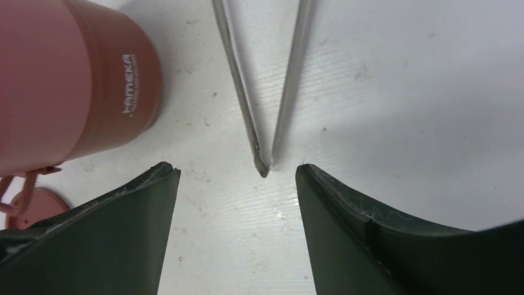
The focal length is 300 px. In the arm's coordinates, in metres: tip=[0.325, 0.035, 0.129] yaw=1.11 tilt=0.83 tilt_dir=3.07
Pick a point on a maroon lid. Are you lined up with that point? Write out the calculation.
Maroon lid: at (47, 204)
Going straight down, the gripper lands at: (290, 135)
Offset right in the image ≈ -0.319 m
Offset up in the image ≈ -0.108 m
Image right, in the arm's axes = (cos(yaw), sin(yaw)) = (cos(1.11), sin(1.11)) = (0.445, 0.896)
Image up, in the arm's axes = (-sin(yaw), cos(yaw)) = (-0.896, 0.445)
Move = offset right * image right + offset up * image up = -0.319 * (0.445, 0.896) + (-0.108) * (-0.896, 0.445) = (-0.045, -0.334) m
New position = tip + move = (0.325, 0.035) + (-0.045, -0.334) = (0.280, -0.299) m
Length of the move = sqrt((-0.045)^2 + (-0.334)^2) = 0.337 m
Lined up (within 0.02 m)? 0.337 >= 0.02, so no
